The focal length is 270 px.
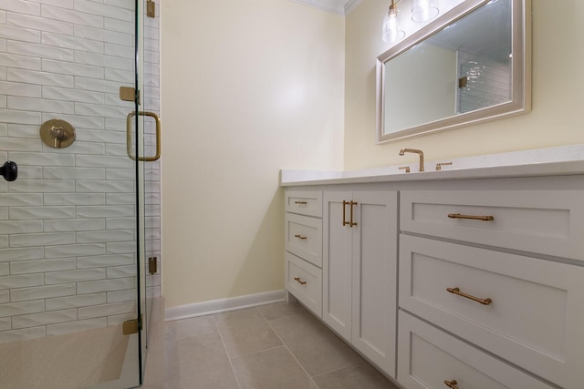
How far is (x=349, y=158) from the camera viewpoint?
7.27 ft

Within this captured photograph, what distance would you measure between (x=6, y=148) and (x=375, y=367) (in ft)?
6.60

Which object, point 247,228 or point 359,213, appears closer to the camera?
point 359,213

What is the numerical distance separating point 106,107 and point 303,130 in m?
1.25

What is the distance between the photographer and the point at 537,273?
63 centimetres

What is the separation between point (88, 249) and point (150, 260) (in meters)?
0.33

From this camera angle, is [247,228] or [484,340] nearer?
[484,340]

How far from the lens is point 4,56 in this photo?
1.30m

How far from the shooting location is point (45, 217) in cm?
138

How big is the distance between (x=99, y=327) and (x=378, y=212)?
1529 mm

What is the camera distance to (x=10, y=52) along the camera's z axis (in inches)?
51.8

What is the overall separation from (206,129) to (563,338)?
1.84 m

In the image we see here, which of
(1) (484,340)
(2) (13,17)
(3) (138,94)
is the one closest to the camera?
(1) (484,340)

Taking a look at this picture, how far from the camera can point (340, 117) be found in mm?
2248

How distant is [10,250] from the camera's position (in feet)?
4.36

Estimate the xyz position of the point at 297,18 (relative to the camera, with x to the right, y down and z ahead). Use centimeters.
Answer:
(5, -134, 208)

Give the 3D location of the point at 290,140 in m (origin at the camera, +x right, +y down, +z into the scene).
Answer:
(-0.01, -0.40, 2.05)

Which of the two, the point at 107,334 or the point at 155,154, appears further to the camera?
the point at 155,154

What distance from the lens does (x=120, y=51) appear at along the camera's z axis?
140cm

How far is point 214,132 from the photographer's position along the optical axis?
184 cm

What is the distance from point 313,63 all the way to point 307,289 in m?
1.67

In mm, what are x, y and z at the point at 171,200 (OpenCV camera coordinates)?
(-765, 40, 1731)

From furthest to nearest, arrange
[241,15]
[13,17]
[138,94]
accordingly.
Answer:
[241,15] → [13,17] → [138,94]
